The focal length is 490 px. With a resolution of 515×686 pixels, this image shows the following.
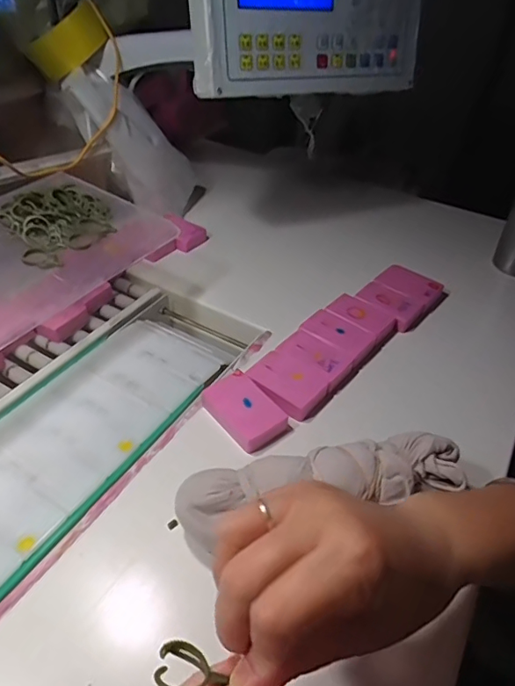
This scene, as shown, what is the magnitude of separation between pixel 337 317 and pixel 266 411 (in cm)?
15.7

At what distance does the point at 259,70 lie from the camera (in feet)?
1.605

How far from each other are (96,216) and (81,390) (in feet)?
0.561

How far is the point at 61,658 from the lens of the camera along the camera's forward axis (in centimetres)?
69.5

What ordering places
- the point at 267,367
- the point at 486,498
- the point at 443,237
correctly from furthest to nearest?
the point at 443,237 → the point at 267,367 → the point at 486,498

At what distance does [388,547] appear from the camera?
20.5 centimetres

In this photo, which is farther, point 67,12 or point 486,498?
point 67,12

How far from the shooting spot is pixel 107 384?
0.451 m

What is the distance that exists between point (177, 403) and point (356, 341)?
191 millimetres

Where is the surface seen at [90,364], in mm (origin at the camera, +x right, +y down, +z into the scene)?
(-158, 20, 470)

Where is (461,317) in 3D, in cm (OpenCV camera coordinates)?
(27.6, -3.4, 66.0)

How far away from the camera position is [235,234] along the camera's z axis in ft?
2.776

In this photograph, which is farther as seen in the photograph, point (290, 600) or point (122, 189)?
point (122, 189)

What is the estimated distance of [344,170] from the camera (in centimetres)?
101.8

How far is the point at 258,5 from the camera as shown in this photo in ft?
1.531

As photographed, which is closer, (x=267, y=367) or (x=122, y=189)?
(x=267, y=367)

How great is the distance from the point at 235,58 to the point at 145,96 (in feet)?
1.566

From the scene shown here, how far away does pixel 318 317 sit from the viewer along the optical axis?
52.6 centimetres

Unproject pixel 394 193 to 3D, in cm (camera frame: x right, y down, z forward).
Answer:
(23.3, -25.5, 83.6)

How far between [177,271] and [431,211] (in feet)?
1.553

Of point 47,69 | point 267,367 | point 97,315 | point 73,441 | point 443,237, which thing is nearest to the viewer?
point 73,441

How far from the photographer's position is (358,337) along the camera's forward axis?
50.5cm

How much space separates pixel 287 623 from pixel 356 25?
0.557 metres
